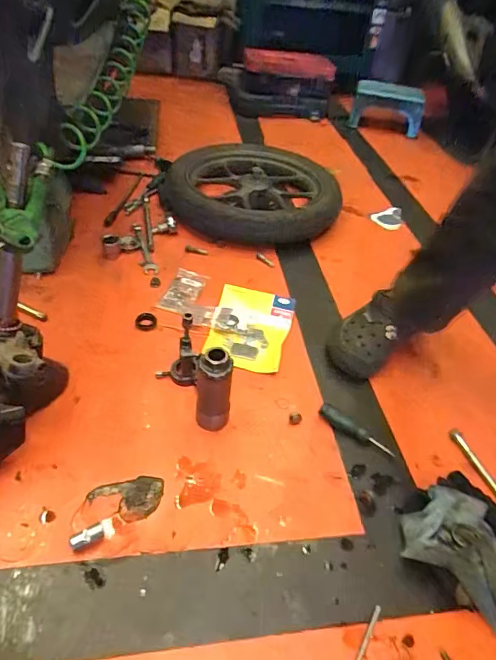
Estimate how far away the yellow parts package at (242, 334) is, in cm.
84.7
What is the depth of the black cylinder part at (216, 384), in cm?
65.3
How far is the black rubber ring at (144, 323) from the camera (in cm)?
85.1
